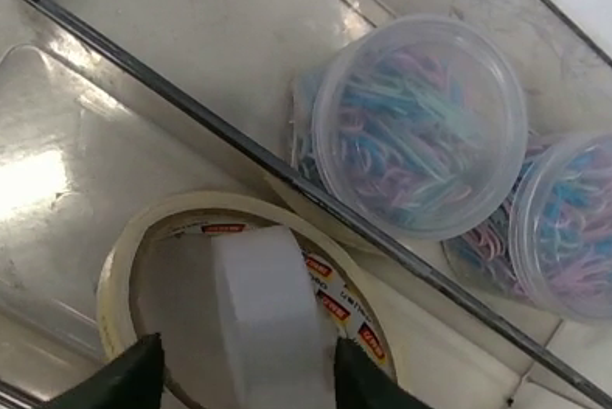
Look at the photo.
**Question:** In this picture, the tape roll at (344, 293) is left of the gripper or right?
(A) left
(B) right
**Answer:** (B) right

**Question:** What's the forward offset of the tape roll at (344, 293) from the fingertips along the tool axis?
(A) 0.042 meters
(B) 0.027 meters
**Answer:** (A) 0.042 meters

